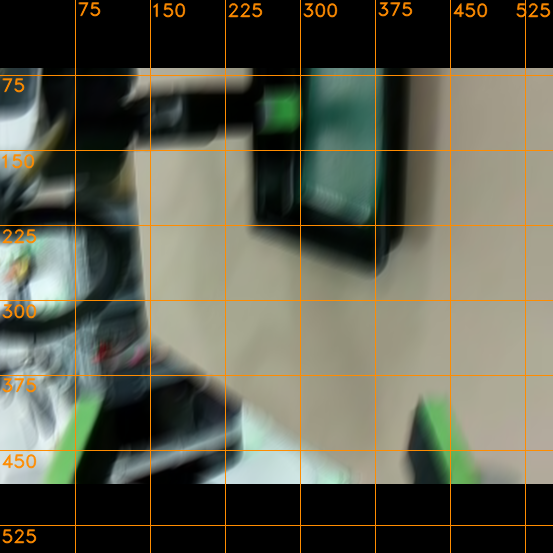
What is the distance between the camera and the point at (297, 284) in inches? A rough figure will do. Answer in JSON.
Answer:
{"value_in": 18}
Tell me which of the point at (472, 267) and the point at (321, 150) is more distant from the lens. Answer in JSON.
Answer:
{"value": "point at (321, 150)"}
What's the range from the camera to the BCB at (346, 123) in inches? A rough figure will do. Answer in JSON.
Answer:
{"value_in": 14}
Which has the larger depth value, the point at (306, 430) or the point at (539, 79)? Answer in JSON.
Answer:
{"value": "point at (306, 430)"}
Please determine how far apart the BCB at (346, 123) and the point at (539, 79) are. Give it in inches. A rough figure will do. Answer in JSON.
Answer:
{"value_in": 6}
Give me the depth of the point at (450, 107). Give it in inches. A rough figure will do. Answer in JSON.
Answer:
{"value_in": 12}
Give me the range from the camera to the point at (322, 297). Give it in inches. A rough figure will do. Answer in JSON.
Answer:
{"value_in": 17}
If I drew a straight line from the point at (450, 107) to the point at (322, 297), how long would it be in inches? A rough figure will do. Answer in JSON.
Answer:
{"value_in": 7}
